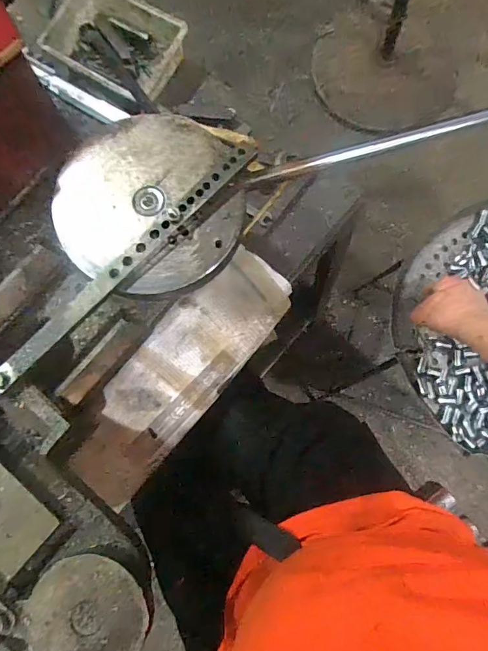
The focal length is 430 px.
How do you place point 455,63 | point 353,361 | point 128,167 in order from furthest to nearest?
point 455,63 > point 353,361 > point 128,167

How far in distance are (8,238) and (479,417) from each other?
0.706m

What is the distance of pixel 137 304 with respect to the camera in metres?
0.474

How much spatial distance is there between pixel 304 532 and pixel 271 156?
0.495m

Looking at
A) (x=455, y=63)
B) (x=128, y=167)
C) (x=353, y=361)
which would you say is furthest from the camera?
(x=455, y=63)

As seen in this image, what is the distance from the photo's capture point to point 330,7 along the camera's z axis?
4.240 feet

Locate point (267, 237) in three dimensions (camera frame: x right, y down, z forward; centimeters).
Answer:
(3.4, -11.9, 60.0)

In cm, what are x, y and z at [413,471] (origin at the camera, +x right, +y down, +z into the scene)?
(48.1, 41.4, 115.3)

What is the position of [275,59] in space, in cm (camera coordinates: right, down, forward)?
(10.6, -84.9, 145.4)

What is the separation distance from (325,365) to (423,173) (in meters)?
0.672

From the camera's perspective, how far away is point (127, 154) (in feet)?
1.543

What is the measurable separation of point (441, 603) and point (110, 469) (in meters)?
0.414

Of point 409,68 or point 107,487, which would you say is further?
point 409,68

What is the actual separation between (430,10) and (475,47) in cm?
24.9

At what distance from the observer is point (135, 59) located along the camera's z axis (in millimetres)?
662

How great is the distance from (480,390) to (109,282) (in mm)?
523

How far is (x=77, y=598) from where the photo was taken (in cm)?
34.7

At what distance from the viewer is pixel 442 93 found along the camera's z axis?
153.8 centimetres

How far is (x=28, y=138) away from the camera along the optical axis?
580mm

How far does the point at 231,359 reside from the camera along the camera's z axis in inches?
21.84

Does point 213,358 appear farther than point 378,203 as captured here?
No

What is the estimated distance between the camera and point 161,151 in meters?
0.470

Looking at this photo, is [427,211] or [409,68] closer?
[427,211]
